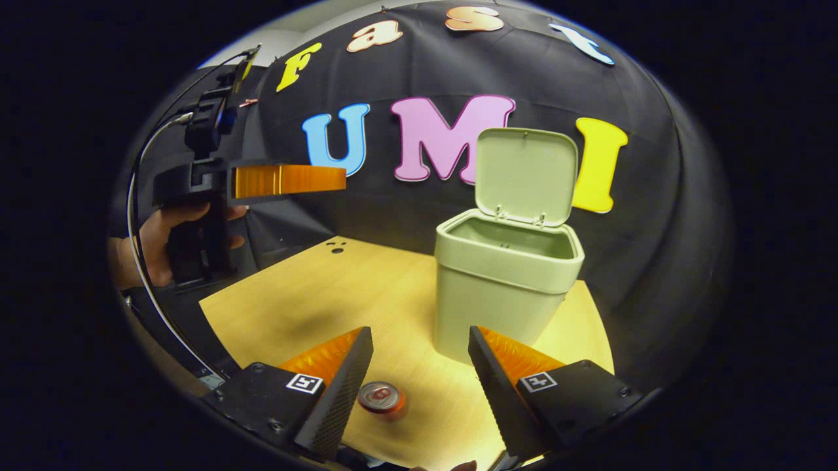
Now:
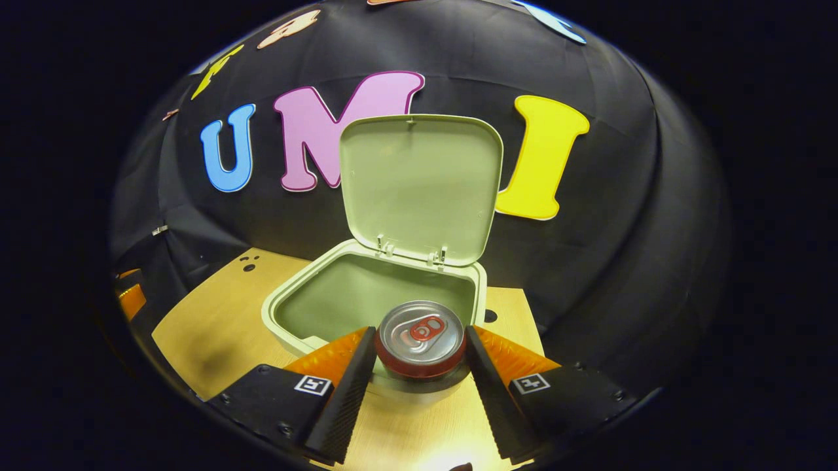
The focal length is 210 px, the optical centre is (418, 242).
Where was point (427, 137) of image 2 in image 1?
[534, 143]
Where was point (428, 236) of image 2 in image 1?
[533, 206]
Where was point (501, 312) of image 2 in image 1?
[569, 295]
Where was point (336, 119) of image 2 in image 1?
[450, 126]
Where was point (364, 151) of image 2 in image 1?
[493, 148]
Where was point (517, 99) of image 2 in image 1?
[577, 121]
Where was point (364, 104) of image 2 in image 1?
[473, 118]
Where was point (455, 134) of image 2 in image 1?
[550, 142]
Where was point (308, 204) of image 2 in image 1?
[414, 192]
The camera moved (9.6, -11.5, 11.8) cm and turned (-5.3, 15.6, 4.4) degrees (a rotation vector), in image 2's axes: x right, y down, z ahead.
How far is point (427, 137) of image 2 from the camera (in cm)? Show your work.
In image 1: (534, 143)
Lens distortion: too large to triangulate
Estimated depth ~ 19.4 cm
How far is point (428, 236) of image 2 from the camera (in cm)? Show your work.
In image 1: (533, 206)
Lens distortion: too large to triangulate
Estimated depth ~ 26.8 cm
